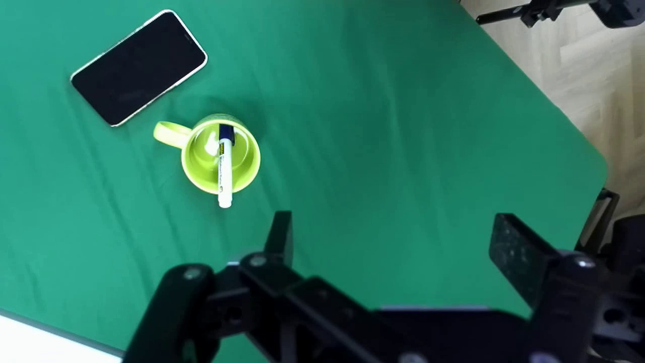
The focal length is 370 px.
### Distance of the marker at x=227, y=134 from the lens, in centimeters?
approx. 46.1cm

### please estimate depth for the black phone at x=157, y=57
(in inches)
approx. 17.8in

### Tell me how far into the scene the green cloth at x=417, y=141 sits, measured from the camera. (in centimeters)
approx. 58.3cm

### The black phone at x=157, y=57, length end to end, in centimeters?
approx. 14.8cm

